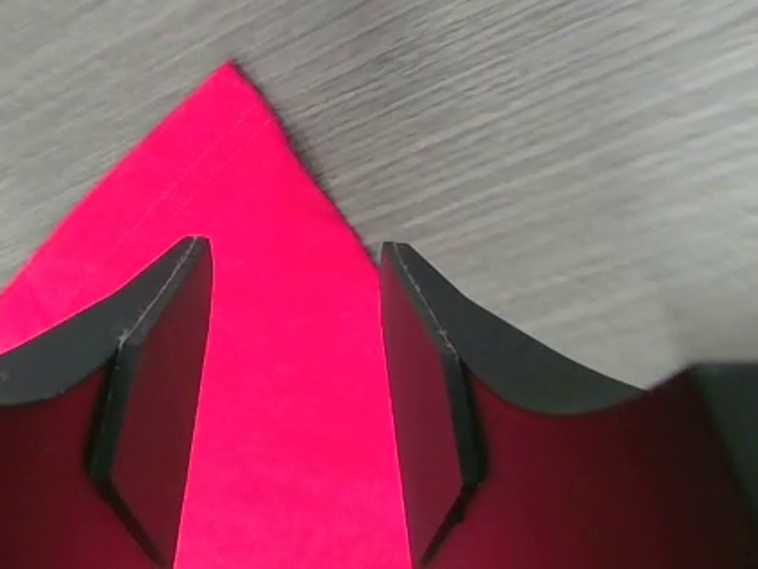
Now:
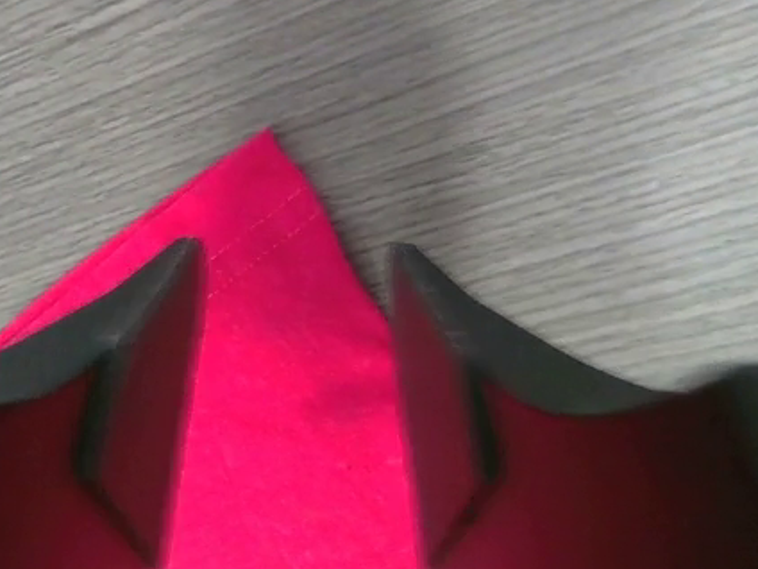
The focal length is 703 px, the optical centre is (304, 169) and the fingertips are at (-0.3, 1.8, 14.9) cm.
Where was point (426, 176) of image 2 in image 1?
[351, 84]
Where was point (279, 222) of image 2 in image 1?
[241, 130]
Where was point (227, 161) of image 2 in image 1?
[201, 91]
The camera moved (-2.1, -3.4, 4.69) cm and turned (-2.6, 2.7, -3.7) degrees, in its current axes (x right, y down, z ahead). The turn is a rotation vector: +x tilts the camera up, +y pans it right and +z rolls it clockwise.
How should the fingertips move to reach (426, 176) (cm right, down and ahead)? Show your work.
Match in image 1: (351, 84)
Lens distortion: small
With the camera's turn undone = (351, 84) rotated by (2.6, -2.7, 3.7) degrees = (324, 54)
Disparity in y = 54 - 176 = -122 px
Pixels from centre = 54 - 169 = -115 px
Depth = (focal length * move down - pixels from centre * move ahead) / disparity = (703 * (-3.4) - (-115) * 4.69) / (-122) = (-2390.2 - (-539.35)) / (-122) = -1850.85 / (-122) = 15.2 cm
Right of the camera = (x - centre x) * depth / focal length = (426 - 304) * 15.2 / 703 = 2.6 cm
Down from the camera = (y - centre y) * depth / focal length = (176 - 169) * 15.2 / 703 = 0.2 cm
Offset = (right, down, depth) - fingertips = (2.6, 0.2, 15.2) - (-0.3, 1.8, 14.9) = (2.9, -1.6, 0.3) cm
Would closing now pinch that exact spot? maybe
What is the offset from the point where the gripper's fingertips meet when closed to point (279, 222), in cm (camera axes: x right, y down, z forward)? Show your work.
Match in image 1: (241, 130)
Lens distortion: small
With the camera's turn undone = (241, 130) rotated by (2.6, -2.7, 3.7) degrees = (211, 93)
Disparity in y = 93 - 222 = -129 px
Pixels from centre = 93 - 169 = -76 px
Depth = (focal length * move down - pixels from centre * move ahead) / disparity = (703 * (-3.4) - (-76) * 4.69) / (-129) = (-2390.2 - (-356.44)) / (-129) = -2033.76 / (-129) = 15.8 cm
Right of the camera = (x - centre x) * depth / focal length = (279 - 304) * 15.8 / 703 = -0.6 cm
Down from the camera = (y - centre y) * depth / focal length = (222 - 169) * 15.8 / 703 = 1.2 cm
Offset = (right, down, depth) - fingertips = (-0.6, 1.2, 15.8) - (-0.3, 1.8, 14.9) = (-0.3, -0.6, 0.9) cm
Would closing now pinch that exact spot? maybe
